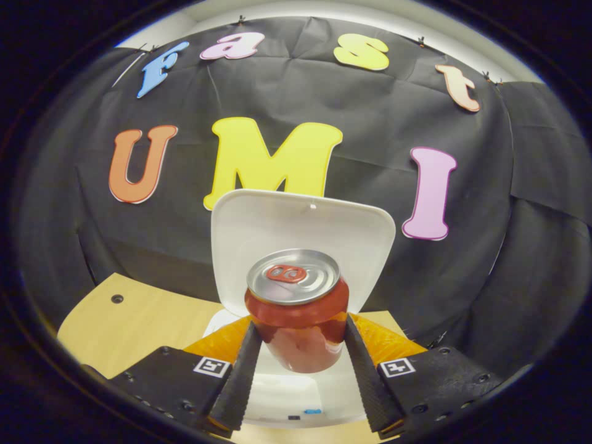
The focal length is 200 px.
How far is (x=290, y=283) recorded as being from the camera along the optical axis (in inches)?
3.84

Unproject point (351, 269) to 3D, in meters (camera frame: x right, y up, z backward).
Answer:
(0.061, -0.060, -0.207)

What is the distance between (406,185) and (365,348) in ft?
1.686

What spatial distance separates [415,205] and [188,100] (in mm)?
774

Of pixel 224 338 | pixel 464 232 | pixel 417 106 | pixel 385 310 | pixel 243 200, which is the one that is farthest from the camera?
pixel 385 310

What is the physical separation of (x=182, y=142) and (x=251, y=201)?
482 mm

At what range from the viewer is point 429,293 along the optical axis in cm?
55.7

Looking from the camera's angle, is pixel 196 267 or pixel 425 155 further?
pixel 196 267

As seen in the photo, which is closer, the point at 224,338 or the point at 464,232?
the point at 224,338

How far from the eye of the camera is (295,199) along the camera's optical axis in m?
0.177

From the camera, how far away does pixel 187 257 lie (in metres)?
0.544

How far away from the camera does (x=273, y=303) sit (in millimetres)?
89

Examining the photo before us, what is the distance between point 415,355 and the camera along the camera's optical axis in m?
0.055

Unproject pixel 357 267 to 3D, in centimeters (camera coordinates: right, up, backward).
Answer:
(6.8, -5.8, -20.7)

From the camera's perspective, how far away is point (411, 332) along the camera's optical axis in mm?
595

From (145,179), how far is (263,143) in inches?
16.04

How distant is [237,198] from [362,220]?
122 millimetres

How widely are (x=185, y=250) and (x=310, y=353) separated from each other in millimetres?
565

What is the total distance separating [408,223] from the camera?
488 mm

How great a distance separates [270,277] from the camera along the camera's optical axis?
10.2 cm

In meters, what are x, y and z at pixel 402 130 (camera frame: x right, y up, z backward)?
(0.302, 0.305, -0.450)

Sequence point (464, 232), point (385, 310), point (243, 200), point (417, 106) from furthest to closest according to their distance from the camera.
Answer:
point (385, 310), point (464, 232), point (417, 106), point (243, 200)

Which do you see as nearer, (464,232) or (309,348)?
(309,348)
